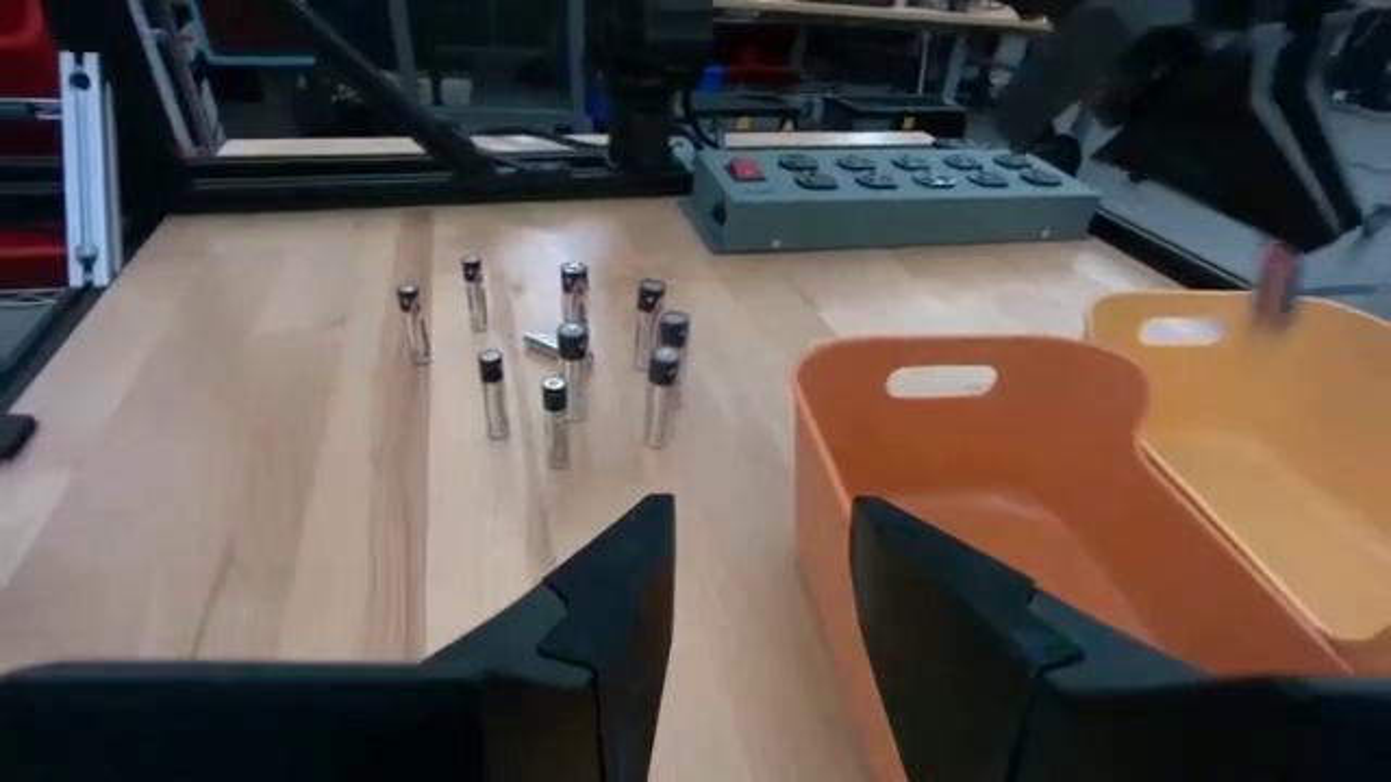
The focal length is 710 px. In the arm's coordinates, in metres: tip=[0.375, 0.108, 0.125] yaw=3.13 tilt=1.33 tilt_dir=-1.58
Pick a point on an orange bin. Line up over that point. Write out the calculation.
Orange bin: at (1011, 463)
Where the gripper would land: below the image
Error right in the image: about 0.122 m
Error up in the image: about 0.150 m
Image right, in the arm's axes = (cos(yaw), sin(yaw)) = (cos(3.13), sin(3.13)) = (-1.000, 0.012)
Image up, in the arm's axes = (-sin(yaw), cos(yaw)) = (-0.012, -1.000)
Move = error right * image right + error up * image up = 0.122 * (-1.000, 0.012) + 0.150 * (-0.012, -1.000) = (-0.124, -0.149) m
New position = tip + move = (0.375, 0.108) + (-0.124, -0.149) = (0.251, -0.041) m
Distance to move = sqrt((-0.124)^2 + (-0.149)^2) = 0.194 m
Lined up to begin with (within 0.02 m)? 0.194 >= 0.02, so no
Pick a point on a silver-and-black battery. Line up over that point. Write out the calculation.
Silver-and-black battery: at (648, 285)
Where the gripper would land: below the image
Error right in the image: about -0.037 m
Error up in the image: about 0.249 m
Image right, in the arm's axes = (cos(yaw), sin(yaw)) = (cos(3.13), sin(3.13)) = (-1.000, 0.012)
Image up, in the arm's axes = (-sin(yaw), cos(yaw)) = (-0.012, -1.000)
Move = error right * image right + error up * image up = -0.037 * (-1.000, 0.012) + 0.249 * (-0.012, -1.000) = (0.034, -0.249) m
New position = tip + move = (0.375, 0.108) + (0.034, -0.249) = (0.409, -0.141) m
Distance to move = sqrt(0.034^2 + (-0.249)^2) = 0.251 m
Lined up to begin with (within 0.02 m)? 0.251 >= 0.02, so no
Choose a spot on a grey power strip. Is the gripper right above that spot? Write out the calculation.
Grey power strip: at (790, 198)
Where the gripper would land: below the image
Error right in the image: about 0.053 m
Error up in the image: about 0.415 m
Image right, in the arm's axes = (cos(yaw), sin(yaw)) = (cos(3.13), sin(3.13)) = (-1.000, 0.012)
Image up, in the arm's axes = (-sin(yaw), cos(yaw)) = (-0.012, -1.000)
Move = error right * image right + error up * image up = 0.053 * (-1.000, 0.012) + 0.415 * (-0.012, -1.000) = (-0.058, -0.414) m
New position = tip + move = (0.375, 0.108) + (-0.058, -0.414) = (0.317, -0.306) m
Distance to move = sqrt((-0.058)^2 + (-0.414)^2) = 0.418 m
Lined up (within 0.02 m)? 0.418 >= 0.02, so no
